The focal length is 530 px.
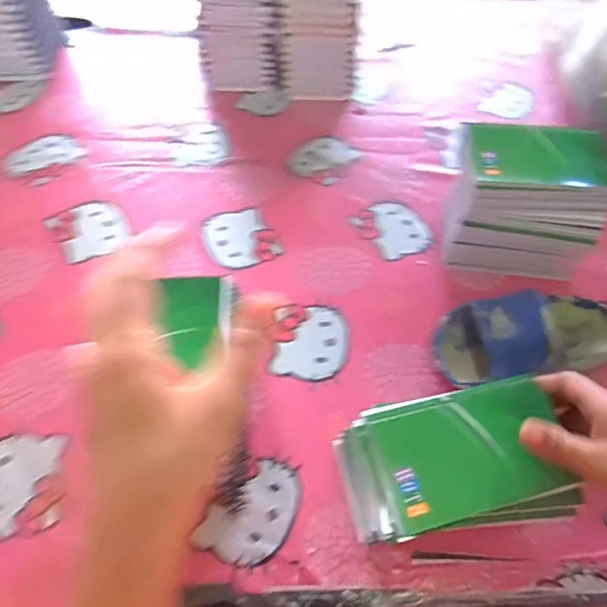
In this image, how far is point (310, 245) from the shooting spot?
55.7 cm

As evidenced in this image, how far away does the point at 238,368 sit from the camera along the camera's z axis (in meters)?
0.238

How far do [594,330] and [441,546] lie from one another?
0.820ft

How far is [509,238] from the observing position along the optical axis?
19.74 inches

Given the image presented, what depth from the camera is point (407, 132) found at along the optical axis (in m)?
0.666

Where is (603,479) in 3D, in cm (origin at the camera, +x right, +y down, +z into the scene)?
(18.9, 11.0, 32.9)

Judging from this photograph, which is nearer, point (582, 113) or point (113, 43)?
point (582, 113)

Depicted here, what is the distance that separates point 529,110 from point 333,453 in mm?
522

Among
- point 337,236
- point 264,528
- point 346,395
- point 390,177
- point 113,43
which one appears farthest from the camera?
point 113,43

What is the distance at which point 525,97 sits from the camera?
2.261ft

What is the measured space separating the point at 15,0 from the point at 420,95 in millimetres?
539

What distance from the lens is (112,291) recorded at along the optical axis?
0.241 metres

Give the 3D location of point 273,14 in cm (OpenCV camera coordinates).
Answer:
(-3.5, -34.0, 62.1)

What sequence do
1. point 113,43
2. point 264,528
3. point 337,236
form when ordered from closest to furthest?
point 264,528 → point 337,236 → point 113,43

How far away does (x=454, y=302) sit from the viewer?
51.6 cm

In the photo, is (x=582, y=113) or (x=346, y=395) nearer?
(x=346, y=395)

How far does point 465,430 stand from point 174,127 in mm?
516

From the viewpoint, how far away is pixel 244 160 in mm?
628

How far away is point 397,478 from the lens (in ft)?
1.151

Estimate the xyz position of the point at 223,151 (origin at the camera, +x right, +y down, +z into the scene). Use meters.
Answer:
(-0.095, -0.183, 0.642)

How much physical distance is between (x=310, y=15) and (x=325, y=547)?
559mm

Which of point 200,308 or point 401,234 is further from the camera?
point 401,234

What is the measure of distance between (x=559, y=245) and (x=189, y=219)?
1.237ft
